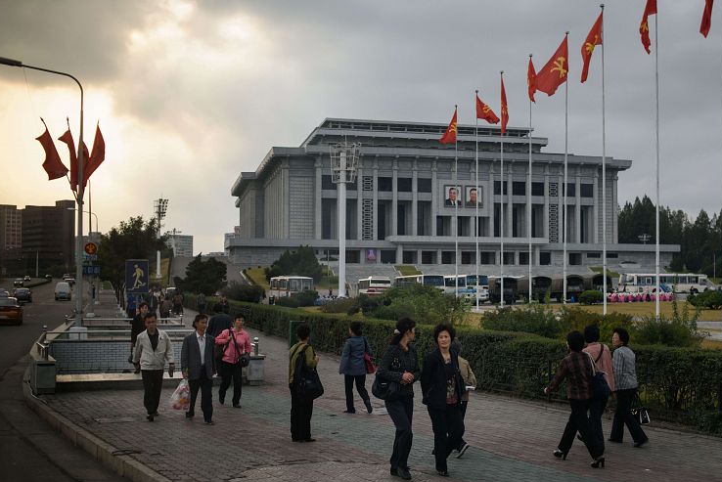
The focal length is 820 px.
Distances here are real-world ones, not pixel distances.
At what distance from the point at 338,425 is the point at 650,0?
2221cm

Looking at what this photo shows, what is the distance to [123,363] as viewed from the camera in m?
22.6

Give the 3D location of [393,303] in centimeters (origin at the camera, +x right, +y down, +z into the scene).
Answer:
(132, 252, 3294)

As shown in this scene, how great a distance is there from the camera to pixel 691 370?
13.3 metres

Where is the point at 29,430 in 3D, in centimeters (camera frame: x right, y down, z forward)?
(-532, 305, 1322)

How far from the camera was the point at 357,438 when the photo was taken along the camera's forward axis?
1211 centimetres

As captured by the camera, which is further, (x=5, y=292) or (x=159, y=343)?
(x=5, y=292)

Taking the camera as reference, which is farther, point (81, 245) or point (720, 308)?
point (720, 308)

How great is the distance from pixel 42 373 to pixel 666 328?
1297 cm

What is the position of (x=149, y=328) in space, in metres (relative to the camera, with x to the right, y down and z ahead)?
(-3.53, 1.45, 13.69)

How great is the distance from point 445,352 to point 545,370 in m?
7.67

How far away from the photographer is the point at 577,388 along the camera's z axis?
10368 millimetres

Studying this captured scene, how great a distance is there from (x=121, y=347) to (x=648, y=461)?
15.8 m

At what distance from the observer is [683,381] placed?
13481 millimetres

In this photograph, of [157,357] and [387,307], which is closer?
[157,357]

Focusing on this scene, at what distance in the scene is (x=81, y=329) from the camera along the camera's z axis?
2417 cm

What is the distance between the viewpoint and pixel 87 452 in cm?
1131

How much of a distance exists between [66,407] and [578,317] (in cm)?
1200

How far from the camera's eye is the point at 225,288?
61.2 meters

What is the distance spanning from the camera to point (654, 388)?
46.7 feet

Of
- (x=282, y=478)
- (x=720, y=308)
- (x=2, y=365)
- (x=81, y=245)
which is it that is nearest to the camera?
(x=282, y=478)

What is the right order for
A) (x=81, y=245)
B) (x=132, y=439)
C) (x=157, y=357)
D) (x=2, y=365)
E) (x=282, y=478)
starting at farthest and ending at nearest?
(x=81, y=245)
(x=2, y=365)
(x=157, y=357)
(x=132, y=439)
(x=282, y=478)

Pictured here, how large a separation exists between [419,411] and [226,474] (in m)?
6.55
